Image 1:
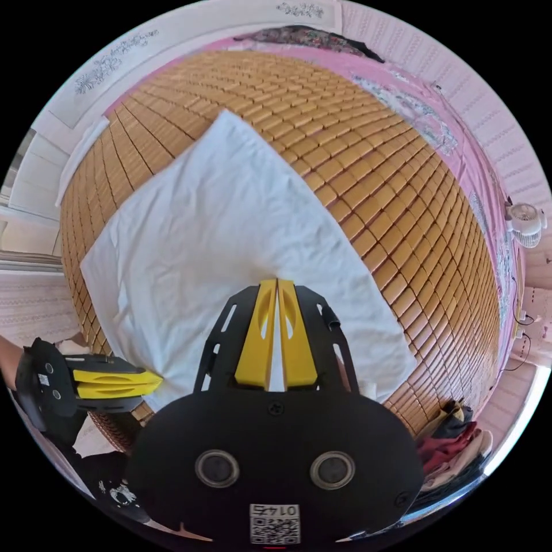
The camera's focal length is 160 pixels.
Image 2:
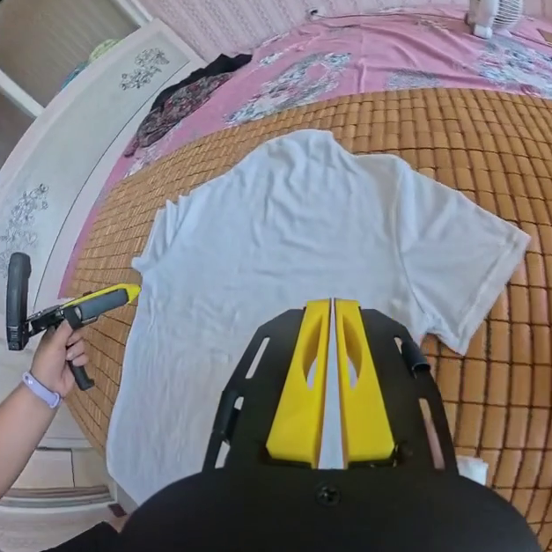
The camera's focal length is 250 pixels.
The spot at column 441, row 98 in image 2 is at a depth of 0.353 m.
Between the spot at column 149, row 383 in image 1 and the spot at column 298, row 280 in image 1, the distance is 0.244 m.
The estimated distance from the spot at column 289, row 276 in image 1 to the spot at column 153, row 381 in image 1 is 0.233 m.
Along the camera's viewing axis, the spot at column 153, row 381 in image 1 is 0.157 m out.
